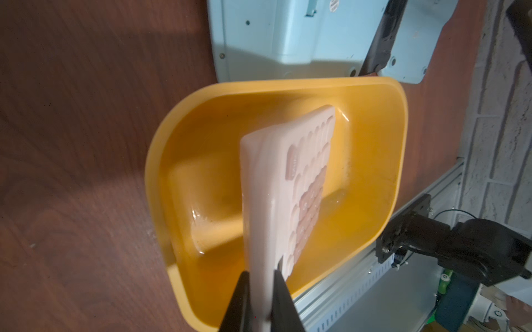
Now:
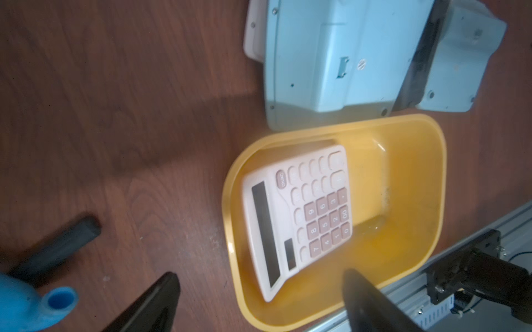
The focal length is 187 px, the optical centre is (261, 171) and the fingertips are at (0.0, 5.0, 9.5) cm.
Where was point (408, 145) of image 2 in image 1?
[373, 115]
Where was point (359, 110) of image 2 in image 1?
[328, 67]
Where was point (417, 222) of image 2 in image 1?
[375, 194]
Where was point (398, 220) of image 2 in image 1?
[358, 193]
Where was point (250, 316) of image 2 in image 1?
[198, 324]
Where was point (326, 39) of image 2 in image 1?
out of view
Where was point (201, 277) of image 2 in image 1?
[139, 281]
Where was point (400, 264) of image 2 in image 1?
[359, 237]
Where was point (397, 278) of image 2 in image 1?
[356, 252]
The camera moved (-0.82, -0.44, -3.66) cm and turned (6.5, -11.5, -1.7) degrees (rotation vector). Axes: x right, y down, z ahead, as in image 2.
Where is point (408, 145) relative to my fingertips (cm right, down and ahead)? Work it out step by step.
In image 1: (373, 115)
Lens distortion: small
Without the rotation = (373, 115) rotated by (-6.5, 11.5, 1.7) degrees = (429, 135)
Parallax in x = 429 − 408 = 21 px
Pixels from centre = 429 − 261 = 168 px
Depth = (focal length × move right − pixels from centre × move ahead) ÷ parallax = (187 × (-0.82) − 168 × (-3.66)) ÷ 21 = (-153.34 − (-614.88)) ÷ 21 = 461.54 ÷ 21 = 22.0 cm
Right of the camera ≈ 17.4 cm
Down from the camera ≈ -2.8 cm
Offset = (right, down, depth) − fingertips = (17.4, -2.8, 22.0) − (0.0, 5.0, 9.5) = (17.4, -7.8, 12.5) cm
Between the fingers? no
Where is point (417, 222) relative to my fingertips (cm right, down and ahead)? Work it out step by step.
In image 1: (375, 194)
Lens distortion: small
Without the rotation = (375, 194) rotated by (-6.5, 11.5, 1.7) degrees = (437, 226)
Parallax in x = 437 − 417 = 20 px
Pixels from centre = 437 − 261 = 176 px
Depth = (focal length × move right − pixels from centre × move ahead) ÷ parallax = (187 × (-0.82) − 176 × (-3.66)) ÷ 20 = (-153.34 − (-644.16)) ÷ 20 = 490.82 ÷ 20 = 24.5 cm
Right of the camera ≈ 20.6 cm
Down from the camera ≈ 6.3 cm
Offset = (right, down, depth) − fingertips = (20.6, 6.3, 24.5) − (0.0, 5.0, 9.5) = (20.6, 1.3, 15.0) cm
Between the fingers? no
